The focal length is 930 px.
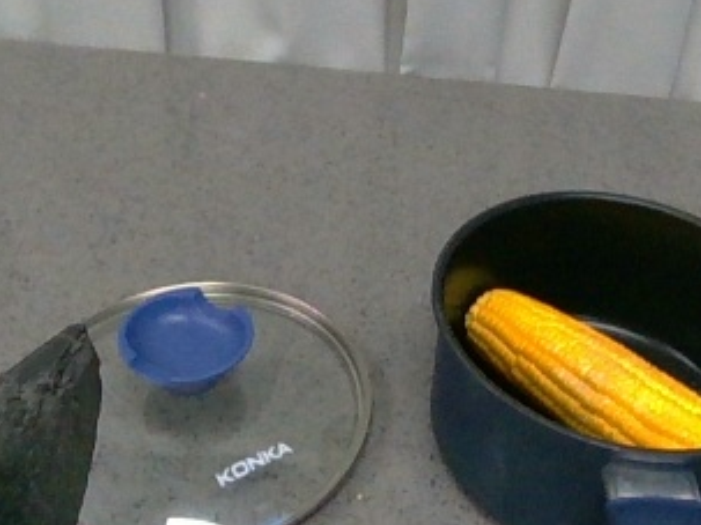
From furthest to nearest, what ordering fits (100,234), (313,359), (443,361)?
(100,234) > (313,359) > (443,361)

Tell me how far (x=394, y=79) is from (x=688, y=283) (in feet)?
1.138

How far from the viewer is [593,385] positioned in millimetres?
392

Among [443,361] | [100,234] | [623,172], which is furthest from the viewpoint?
[623,172]

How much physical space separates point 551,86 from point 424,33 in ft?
0.375

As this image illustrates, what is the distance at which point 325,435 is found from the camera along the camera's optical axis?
445 millimetres

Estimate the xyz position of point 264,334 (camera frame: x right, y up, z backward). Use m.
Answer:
(-0.045, -0.037, -0.497)

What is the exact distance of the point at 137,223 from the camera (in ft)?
1.893

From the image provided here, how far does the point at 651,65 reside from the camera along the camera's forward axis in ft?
2.348

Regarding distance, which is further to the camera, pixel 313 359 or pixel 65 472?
pixel 313 359

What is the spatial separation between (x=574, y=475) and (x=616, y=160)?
352 mm

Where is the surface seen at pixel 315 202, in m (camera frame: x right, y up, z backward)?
(-0.022, 0.040, -0.601)

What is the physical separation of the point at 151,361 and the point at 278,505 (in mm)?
84

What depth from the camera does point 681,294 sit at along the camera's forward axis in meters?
0.468

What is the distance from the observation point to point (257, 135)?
665 mm

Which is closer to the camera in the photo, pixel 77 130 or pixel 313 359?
pixel 313 359

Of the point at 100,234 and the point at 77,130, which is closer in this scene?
the point at 100,234

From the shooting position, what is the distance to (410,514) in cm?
41.4

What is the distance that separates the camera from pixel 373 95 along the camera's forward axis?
2.355 ft

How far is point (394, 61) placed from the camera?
2.450 feet

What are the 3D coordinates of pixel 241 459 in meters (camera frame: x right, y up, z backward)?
(-0.049, -0.089, -0.433)

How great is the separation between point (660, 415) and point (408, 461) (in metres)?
0.121

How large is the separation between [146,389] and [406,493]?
137mm
